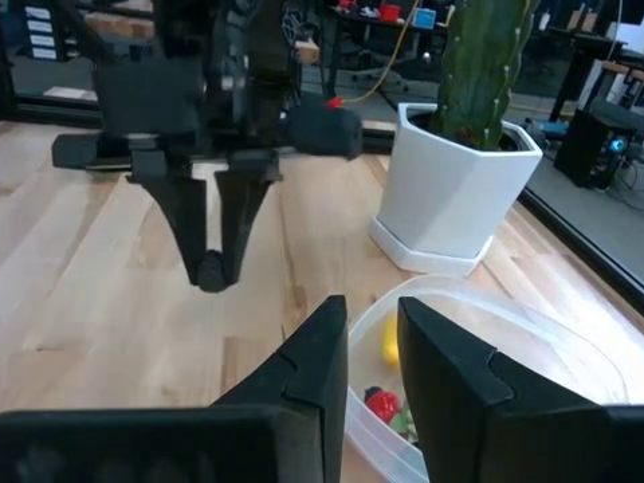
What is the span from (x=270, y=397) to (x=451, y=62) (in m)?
0.372

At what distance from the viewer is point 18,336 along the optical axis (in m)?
0.305

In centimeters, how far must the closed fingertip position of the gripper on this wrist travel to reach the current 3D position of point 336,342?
3.1

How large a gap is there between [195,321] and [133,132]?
163 millimetres

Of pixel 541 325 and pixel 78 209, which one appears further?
pixel 78 209

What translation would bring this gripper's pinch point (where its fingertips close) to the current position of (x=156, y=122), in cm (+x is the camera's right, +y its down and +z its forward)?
(-9.7, -7.7, 11.1)

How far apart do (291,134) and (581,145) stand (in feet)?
12.422

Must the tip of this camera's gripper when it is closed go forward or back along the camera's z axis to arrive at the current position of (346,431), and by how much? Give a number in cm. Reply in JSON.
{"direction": "forward", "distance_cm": 13.4}

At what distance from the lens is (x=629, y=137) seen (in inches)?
126.58

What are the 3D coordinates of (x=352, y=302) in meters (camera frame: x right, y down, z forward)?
(0.027, 0.053, 0.384)

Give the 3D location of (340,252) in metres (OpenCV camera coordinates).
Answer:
(0.019, 0.012, 0.447)

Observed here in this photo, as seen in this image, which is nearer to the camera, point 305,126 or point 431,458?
point 431,458

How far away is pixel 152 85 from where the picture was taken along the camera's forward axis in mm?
213

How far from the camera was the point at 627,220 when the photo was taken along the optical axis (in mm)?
2812

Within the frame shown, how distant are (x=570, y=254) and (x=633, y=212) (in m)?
3.088

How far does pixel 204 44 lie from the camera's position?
22.5 centimetres

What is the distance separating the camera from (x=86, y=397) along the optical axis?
0.893 ft

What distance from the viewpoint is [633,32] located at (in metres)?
3.376

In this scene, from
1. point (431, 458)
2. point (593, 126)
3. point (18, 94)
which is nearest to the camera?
point (431, 458)

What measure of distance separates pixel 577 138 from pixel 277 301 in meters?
3.764

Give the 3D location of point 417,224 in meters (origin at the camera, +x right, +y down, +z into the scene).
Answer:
(0.091, -0.016, 0.412)

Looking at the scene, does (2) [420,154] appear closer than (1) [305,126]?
No

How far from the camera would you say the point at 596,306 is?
426 mm

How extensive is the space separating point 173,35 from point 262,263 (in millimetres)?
227

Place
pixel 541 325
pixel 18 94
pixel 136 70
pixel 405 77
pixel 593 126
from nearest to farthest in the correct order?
pixel 136 70 < pixel 541 325 < pixel 18 94 < pixel 593 126 < pixel 405 77

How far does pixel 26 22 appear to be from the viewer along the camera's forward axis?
4.806ft

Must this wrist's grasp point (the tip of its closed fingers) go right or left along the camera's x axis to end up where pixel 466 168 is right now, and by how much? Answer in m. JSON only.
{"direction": "right", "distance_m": 0.105}
